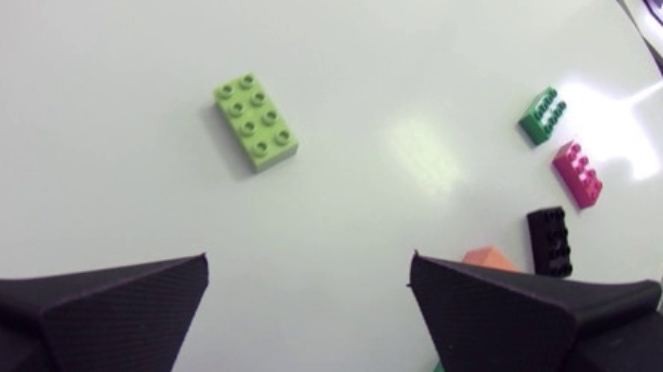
What's the actual width across the light green brick at <251, 113>, in cm? 3.0 cm
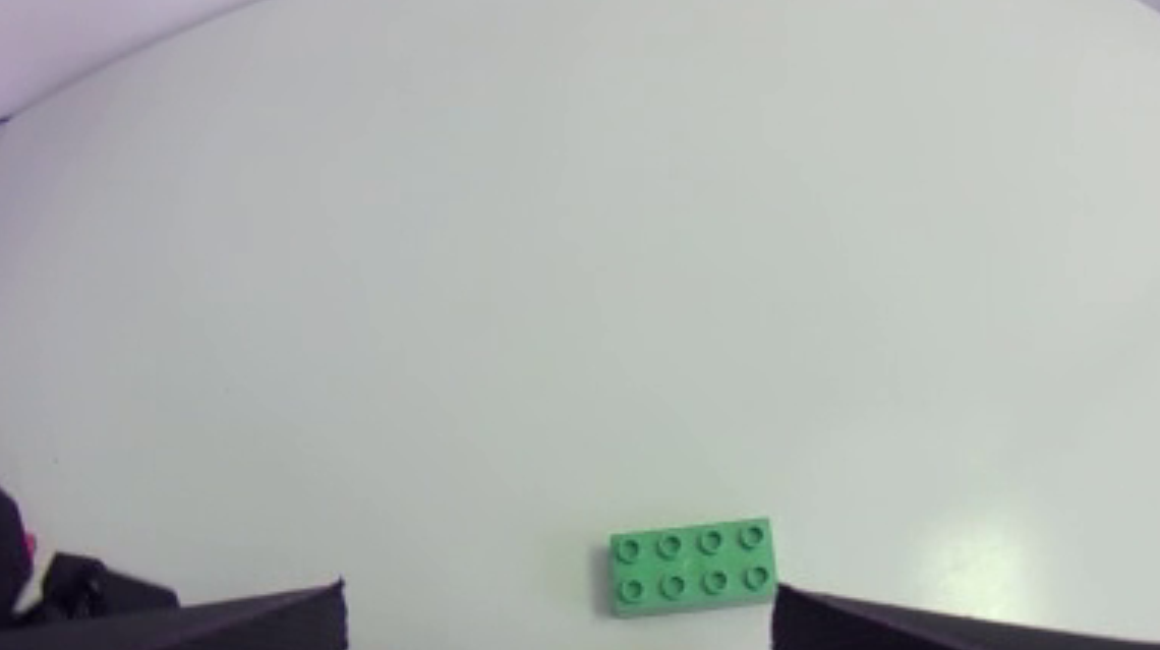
What's the actual width across the green brick at <700, 566>, in cm? 3.2 cm
